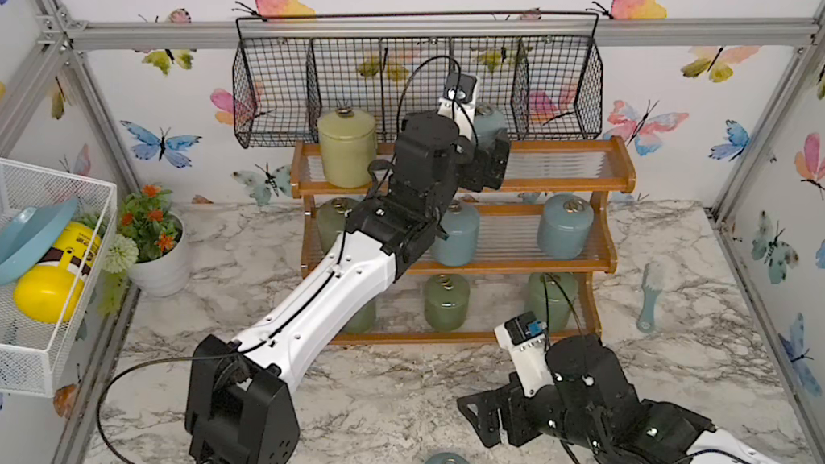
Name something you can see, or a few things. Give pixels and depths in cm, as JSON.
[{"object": "yellow toy bottle", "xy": [53, 287], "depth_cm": 71.0}, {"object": "blue canister", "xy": [564, 224], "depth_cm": 91.6}, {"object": "potted flower plant", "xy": [149, 250], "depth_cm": 103.3}]
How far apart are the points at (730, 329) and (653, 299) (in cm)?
13.4
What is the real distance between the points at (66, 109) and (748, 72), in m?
1.143
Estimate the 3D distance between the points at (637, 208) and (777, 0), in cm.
43.9
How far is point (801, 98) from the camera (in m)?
1.023
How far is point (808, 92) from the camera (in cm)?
101.3
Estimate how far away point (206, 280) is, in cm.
113.0
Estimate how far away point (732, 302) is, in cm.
109.9
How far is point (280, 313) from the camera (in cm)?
56.1
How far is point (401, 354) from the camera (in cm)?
103.2
